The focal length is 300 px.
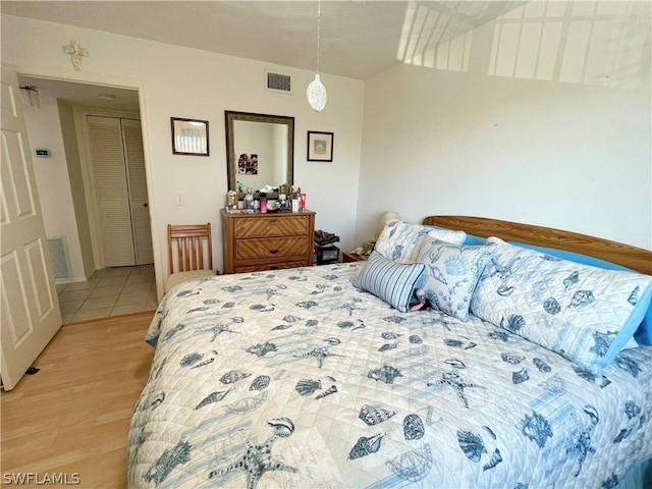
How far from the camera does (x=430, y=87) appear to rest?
2557mm

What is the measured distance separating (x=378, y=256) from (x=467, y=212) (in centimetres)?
86

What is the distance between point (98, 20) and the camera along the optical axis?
2279 millimetres

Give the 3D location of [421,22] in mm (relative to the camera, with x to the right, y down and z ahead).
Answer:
(670, -1558, 2105)

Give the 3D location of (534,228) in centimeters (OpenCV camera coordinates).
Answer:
(127, -10, 183)

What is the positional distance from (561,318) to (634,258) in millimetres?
556

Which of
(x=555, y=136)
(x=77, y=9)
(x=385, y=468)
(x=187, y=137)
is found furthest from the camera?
(x=187, y=137)

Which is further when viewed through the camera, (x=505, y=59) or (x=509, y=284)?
(x=505, y=59)

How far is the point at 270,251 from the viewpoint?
302 cm

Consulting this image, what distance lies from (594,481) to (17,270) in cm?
326

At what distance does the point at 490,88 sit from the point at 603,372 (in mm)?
1810

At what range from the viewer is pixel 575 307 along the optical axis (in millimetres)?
1270

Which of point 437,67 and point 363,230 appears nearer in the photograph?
point 437,67

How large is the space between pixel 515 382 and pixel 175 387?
118 centimetres

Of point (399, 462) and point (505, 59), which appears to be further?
point (505, 59)

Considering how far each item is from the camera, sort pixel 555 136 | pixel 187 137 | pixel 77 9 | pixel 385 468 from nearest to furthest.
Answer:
pixel 385 468 → pixel 555 136 → pixel 77 9 → pixel 187 137

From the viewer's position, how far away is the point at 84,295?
3.30m

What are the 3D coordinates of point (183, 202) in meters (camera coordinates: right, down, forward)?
(-1.44, -0.43, 3.03)

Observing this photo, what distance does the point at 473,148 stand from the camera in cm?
221

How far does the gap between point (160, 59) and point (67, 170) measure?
1.87 m

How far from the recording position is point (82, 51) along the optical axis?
2.42 m

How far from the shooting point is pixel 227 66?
2.92 metres

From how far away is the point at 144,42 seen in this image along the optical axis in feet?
8.54
